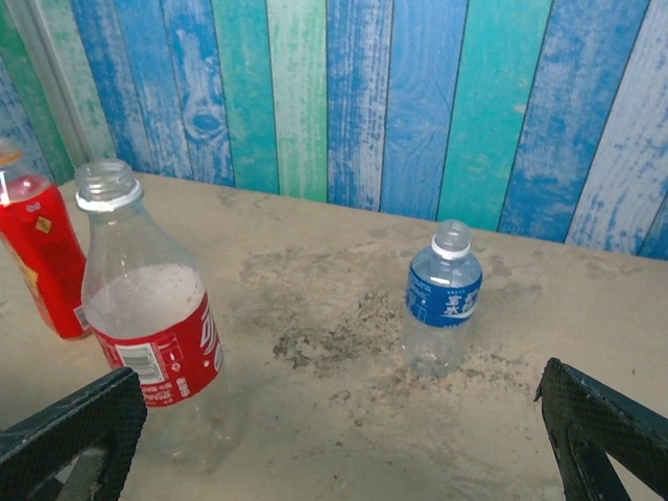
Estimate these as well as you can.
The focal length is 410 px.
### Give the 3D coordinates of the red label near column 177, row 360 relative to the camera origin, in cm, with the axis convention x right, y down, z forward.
[-9.6, 6.9, 25.0]

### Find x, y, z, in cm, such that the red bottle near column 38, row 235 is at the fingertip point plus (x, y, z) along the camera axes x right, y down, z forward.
[-28.0, -4.5, 28.5]

